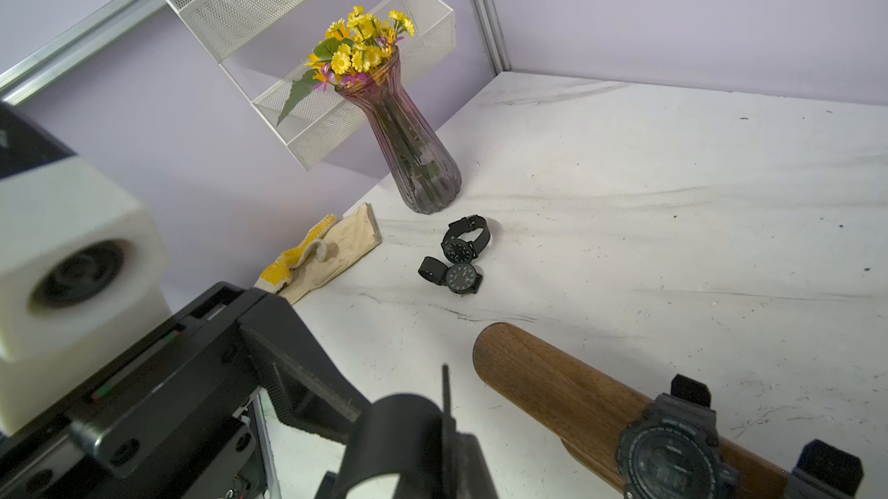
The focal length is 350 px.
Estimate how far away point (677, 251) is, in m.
0.354
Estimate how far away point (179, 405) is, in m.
0.124
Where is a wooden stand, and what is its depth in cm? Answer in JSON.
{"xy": [569, 396], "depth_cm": 23.6}
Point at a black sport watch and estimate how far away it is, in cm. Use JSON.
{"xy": [681, 485], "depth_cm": 17.7}
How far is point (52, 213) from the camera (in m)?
0.077
